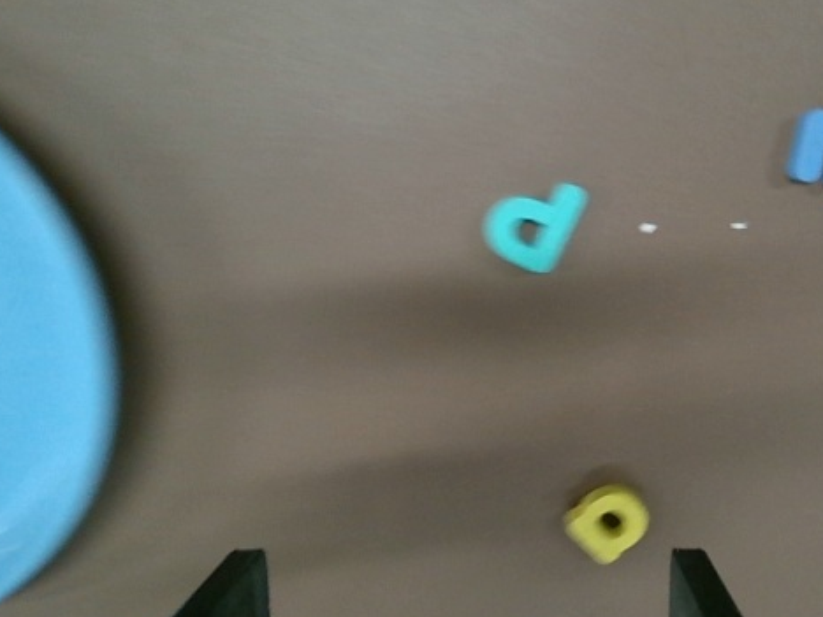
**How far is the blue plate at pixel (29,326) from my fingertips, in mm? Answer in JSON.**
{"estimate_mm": 159}

